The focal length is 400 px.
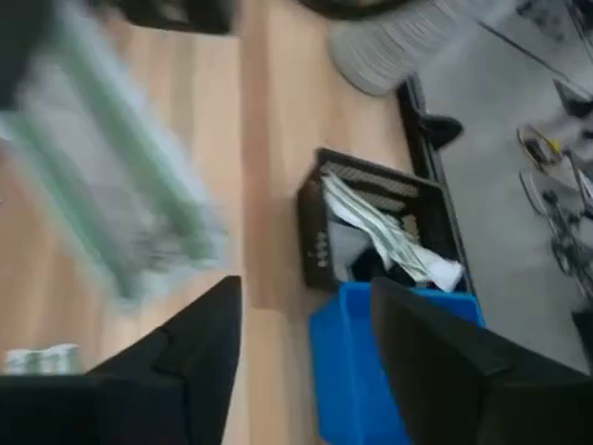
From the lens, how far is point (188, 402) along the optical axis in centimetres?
5.9

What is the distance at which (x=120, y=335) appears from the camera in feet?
0.770

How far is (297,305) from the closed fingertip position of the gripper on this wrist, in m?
0.213

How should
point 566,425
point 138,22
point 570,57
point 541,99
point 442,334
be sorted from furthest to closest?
point 570,57
point 541,99
point 138,22
point 442,334
point 566,425

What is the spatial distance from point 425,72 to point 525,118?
1.166 metres

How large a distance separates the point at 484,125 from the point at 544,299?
3.983 ft

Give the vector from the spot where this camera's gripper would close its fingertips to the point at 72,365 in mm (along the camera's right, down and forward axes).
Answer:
(-128, 61, 105)

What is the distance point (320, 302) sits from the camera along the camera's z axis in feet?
1.089

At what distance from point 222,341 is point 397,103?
1.614 ft

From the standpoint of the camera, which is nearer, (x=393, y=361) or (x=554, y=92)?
(x=393, y=361)

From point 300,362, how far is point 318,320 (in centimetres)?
3.4

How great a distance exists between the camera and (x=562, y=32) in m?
4.347

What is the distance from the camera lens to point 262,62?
0.402 m

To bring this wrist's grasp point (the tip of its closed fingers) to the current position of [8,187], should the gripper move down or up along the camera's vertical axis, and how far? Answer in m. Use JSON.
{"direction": "up", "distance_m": 0.040}

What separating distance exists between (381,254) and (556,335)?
2.488 metres

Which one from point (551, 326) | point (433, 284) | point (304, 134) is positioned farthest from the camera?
point (551, 326)

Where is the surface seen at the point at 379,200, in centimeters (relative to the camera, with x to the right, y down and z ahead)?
(7.9, -2.1, 39.2)

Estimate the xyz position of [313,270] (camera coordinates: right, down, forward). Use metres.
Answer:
(0.012, 0.037, 0.310)

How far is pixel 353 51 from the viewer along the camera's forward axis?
0.451 m

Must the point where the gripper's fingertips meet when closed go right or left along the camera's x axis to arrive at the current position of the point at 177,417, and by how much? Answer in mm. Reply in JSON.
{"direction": "left", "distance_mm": 19}

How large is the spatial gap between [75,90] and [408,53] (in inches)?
15.83

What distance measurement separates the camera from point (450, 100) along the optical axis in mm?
2724

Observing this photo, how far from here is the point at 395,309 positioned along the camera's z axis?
9.0 cm

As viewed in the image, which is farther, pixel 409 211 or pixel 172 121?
pixel 409 211

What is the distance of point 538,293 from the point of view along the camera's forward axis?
2369 millimetres

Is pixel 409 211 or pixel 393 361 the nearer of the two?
pixel 393 361

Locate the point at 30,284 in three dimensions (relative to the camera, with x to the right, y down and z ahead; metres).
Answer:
(-0.152, 0.036, 0.217)
